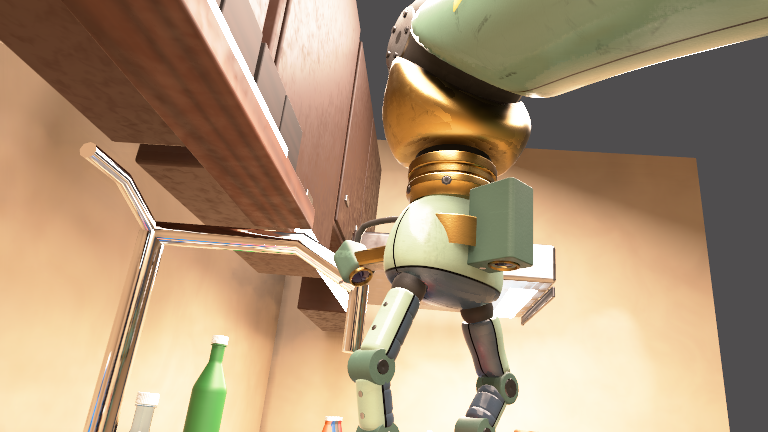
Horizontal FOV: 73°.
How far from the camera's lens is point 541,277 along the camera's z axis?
7.146 feet

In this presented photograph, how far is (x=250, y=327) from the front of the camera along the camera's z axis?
2.842m

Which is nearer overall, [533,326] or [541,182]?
[533,326]

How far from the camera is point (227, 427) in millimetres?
2606

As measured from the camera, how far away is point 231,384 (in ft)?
8.591

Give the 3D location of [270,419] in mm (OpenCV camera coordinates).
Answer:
(-682, 1224, 3150)

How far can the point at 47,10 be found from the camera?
0.681m

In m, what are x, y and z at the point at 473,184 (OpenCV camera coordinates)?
(0.035, -0.012, 0.205)

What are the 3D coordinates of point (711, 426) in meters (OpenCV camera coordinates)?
(1.868, 1.201, 2.989)

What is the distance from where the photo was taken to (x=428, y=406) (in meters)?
3.121

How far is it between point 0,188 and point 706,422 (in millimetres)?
3489

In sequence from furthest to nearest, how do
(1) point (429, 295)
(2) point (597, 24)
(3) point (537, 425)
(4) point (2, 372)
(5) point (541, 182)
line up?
(5) point (541, 182), (3) point (537, 425), (4) point (2, 372), (1) point (429, 295), (2) point (597, 24)

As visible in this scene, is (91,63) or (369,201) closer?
(91,63)

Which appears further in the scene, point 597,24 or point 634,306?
point 634,306

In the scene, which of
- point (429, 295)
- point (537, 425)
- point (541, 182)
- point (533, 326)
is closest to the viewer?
point (429, 295)

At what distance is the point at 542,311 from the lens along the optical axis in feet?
10.760

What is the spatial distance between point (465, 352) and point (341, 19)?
84.47 inches

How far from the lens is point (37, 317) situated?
127.9 cm

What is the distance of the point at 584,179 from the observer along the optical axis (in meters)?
3.581

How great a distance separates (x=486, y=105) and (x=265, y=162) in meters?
0.713

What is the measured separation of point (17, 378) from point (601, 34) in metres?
1.489

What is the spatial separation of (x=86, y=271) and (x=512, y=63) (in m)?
1.556

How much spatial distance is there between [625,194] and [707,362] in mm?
1135
